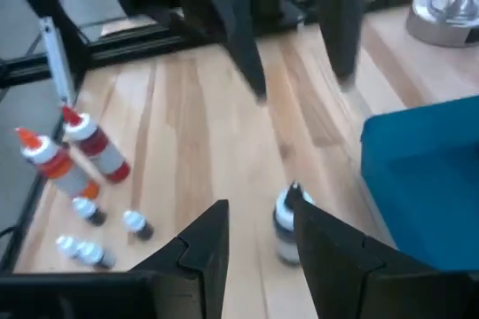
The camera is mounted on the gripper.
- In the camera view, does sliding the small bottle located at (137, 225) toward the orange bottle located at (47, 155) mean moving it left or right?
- Left.
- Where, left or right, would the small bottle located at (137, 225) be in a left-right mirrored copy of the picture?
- Right.
